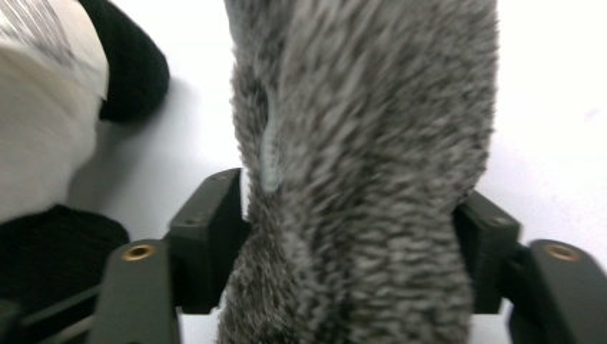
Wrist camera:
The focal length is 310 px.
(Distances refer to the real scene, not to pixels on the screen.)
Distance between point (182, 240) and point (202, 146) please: about 112 millimetres
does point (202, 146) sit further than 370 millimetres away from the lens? no
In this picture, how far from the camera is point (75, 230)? about 119 millimetres
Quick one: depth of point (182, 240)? about 69 millimetres
